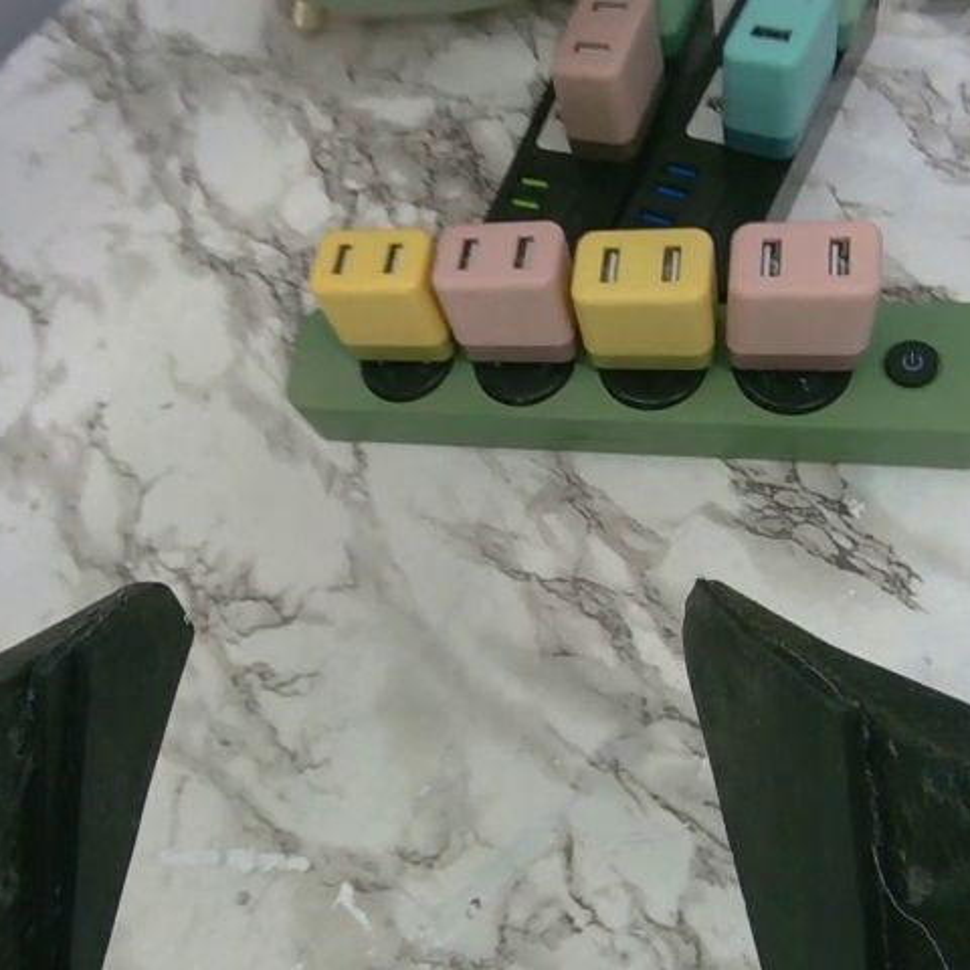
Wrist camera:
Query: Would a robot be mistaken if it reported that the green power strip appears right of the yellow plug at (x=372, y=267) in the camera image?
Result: no
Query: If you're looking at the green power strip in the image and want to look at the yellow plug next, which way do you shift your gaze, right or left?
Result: left
